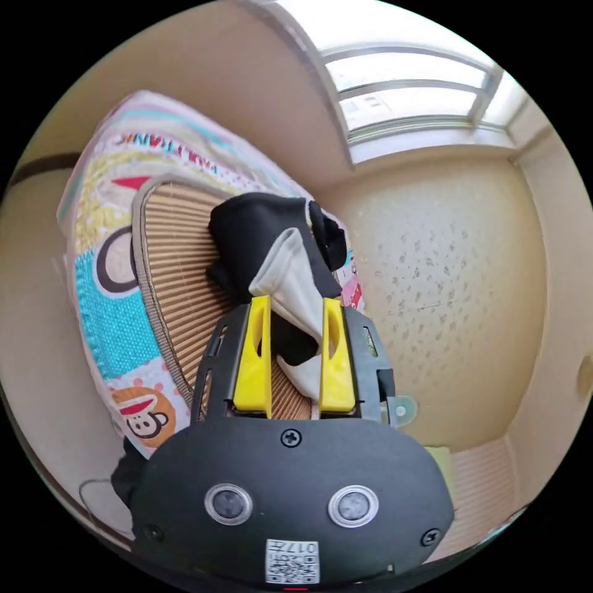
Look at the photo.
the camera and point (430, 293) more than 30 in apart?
Yes
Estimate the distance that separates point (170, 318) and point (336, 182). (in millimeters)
Approx. 2199 mm
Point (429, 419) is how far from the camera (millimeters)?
Approx. 1978 mm
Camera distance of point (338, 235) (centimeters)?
Approx. 100.5 cm
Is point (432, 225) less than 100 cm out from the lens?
No
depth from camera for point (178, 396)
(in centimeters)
Approx. 21.5 cm
